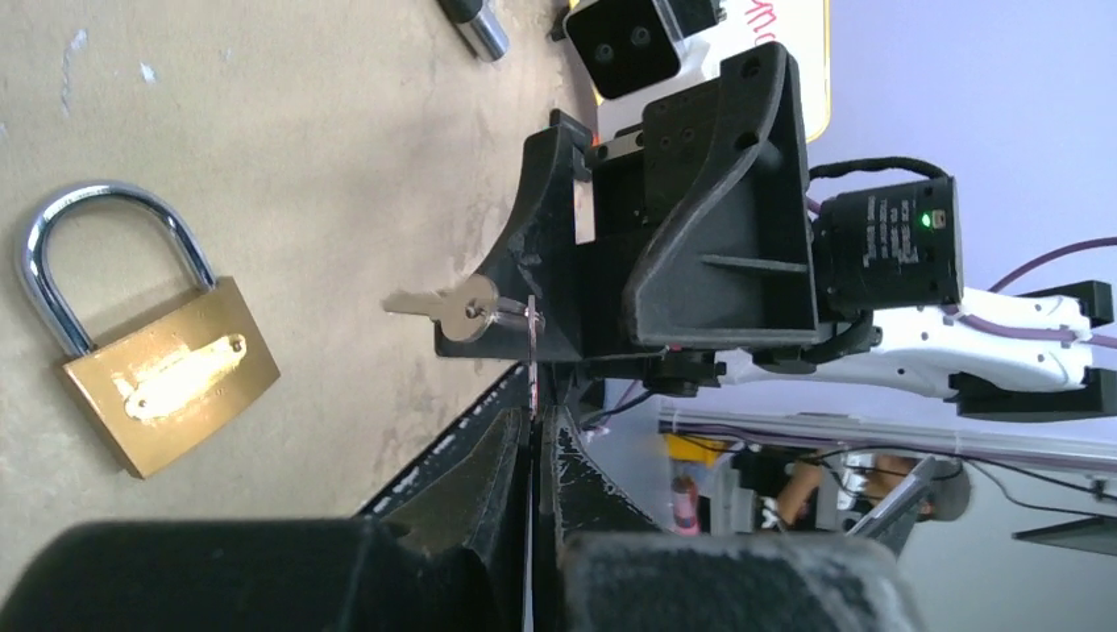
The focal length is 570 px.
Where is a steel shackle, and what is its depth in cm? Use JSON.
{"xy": [33, 266], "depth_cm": 17.7}
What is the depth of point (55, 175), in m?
0.187
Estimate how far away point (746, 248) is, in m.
0.177
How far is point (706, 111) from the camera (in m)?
0.204
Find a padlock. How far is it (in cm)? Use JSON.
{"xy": [169, 381], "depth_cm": 20.8}
